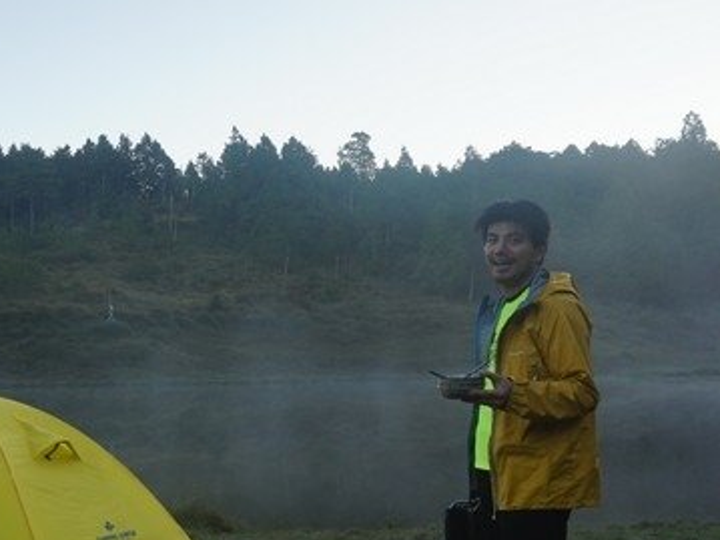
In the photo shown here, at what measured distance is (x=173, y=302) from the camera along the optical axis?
60.2 metres

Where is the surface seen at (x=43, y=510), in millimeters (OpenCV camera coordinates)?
(-1806, 1374, 5036)

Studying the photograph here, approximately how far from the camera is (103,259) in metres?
72.7

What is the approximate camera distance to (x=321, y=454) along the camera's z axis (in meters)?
20.7

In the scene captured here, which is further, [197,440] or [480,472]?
[197,440]

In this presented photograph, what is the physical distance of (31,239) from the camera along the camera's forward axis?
237ft

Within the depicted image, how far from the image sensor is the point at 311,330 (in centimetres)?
6117

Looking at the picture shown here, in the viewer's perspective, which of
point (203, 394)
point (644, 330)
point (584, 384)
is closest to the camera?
point (584, 384)

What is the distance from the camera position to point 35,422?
5.75 m

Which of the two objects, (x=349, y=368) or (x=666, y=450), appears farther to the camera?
(x=349, y=368)

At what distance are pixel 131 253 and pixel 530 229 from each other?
242ft

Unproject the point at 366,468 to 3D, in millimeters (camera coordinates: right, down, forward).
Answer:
(110, 3994, 18594)

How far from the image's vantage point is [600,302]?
78175 millimetres

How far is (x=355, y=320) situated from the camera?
212 ft

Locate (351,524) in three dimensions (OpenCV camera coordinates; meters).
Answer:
(-0.11, 3.57, 12.87)

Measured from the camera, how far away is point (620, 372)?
5652cm

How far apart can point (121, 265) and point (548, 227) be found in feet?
227

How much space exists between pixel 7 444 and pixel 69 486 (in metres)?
0.47

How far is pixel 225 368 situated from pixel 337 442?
29.1 metres

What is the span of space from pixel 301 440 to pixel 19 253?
158 ft

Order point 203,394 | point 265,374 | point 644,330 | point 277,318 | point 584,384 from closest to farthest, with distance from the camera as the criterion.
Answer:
point 584,384, point 203,394, point 265,374, point 277,318, point 644,330

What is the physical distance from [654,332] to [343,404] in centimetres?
4418

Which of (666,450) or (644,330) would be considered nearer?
(666,450)
